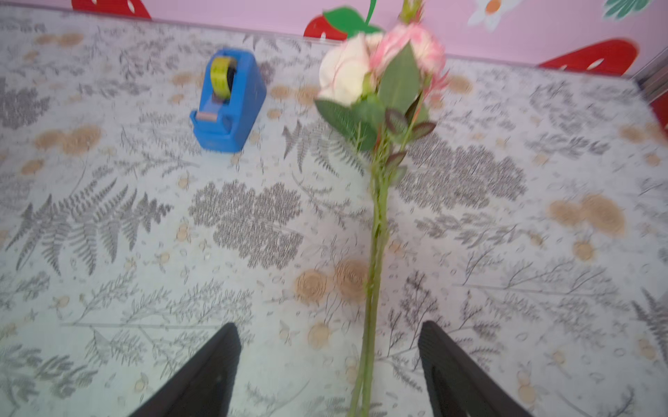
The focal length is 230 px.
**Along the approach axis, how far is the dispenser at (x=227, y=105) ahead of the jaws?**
Around 23.3 cm

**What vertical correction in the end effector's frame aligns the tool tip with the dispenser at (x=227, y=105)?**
Up: 6.3 cm

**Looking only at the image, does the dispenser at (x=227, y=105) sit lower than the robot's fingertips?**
No

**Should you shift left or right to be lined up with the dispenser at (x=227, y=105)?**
Left

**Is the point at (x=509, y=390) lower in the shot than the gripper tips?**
Yes

